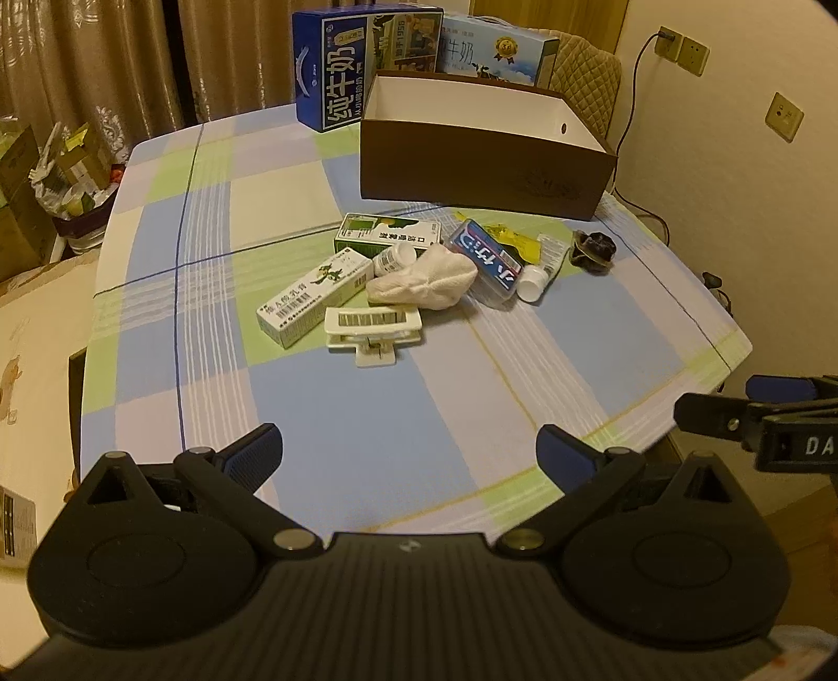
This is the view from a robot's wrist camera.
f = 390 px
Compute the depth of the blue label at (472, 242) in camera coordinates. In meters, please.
0.383 meters.
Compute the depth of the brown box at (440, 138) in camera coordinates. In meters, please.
0.432 meters.
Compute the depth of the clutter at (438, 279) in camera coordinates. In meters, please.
0.346 meters.
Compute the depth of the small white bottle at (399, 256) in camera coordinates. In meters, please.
0.383 meters.
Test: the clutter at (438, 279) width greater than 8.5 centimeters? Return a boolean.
False
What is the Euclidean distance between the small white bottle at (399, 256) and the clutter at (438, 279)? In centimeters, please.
5.9 centimeters.
